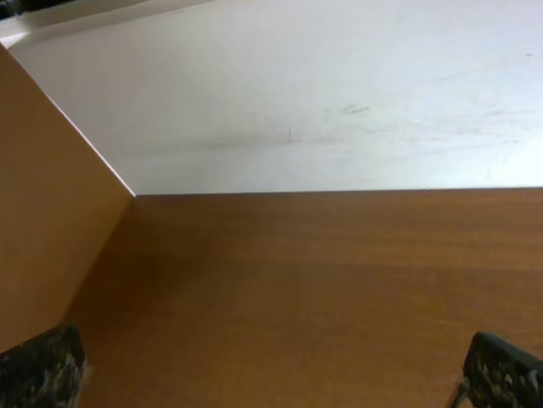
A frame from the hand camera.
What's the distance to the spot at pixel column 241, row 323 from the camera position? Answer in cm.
60.6

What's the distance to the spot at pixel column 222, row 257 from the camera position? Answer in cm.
70.6

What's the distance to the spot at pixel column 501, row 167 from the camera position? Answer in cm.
59.0

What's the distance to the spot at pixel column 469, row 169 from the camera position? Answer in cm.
60.9

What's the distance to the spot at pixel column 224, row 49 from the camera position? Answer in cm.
55.8

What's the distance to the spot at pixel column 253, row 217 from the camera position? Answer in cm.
74.7

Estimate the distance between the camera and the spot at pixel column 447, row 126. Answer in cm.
56.1

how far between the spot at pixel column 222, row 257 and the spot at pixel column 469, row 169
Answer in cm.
43.1

